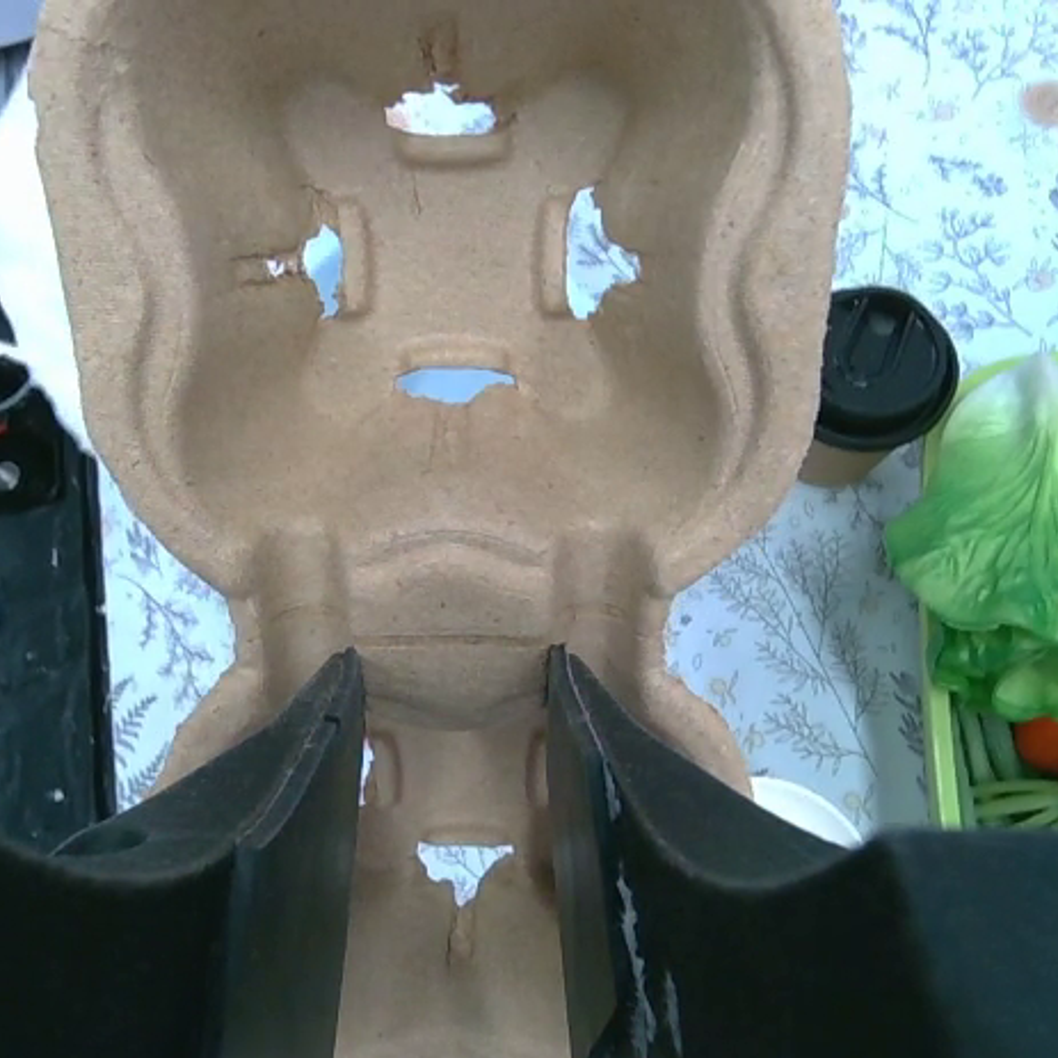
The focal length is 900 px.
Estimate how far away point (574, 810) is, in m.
0.109
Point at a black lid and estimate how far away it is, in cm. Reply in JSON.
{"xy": [890, 364], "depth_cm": 42.9}
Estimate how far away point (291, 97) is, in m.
0.140
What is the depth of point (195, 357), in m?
0.130
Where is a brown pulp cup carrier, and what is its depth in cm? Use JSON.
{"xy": [428, 535], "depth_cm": 13.9}
